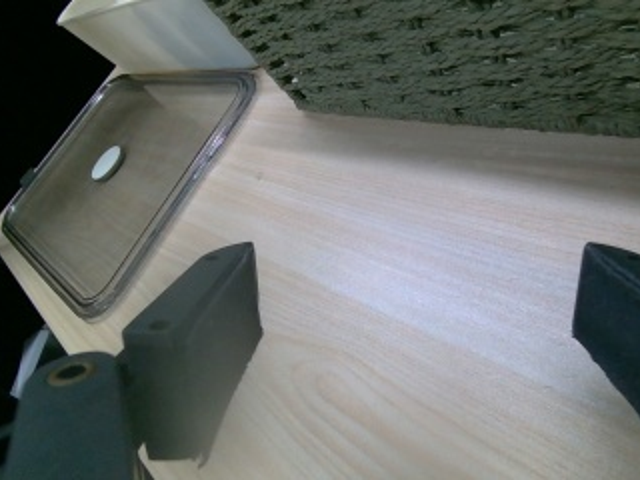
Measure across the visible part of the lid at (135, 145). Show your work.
Real size ≈ 20.7 cm
Endpoints: (44, 279), (185, 73)
Size in pixels = √((185 − 44)² + (279 − 73)²) = 250 px
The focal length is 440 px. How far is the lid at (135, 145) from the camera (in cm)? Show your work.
Distance = focal length × real size ÷ size in pixels = 440 × 20.7 ÷ 250 = 36.4 cm
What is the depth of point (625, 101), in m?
0.138
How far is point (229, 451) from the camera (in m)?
0.176
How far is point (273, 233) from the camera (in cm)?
22.7
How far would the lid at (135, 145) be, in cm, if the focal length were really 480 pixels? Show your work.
Distance = focal length × real size ÷ size in pixels = 480 × 20.7 ÷ 250 = 39.7 cm
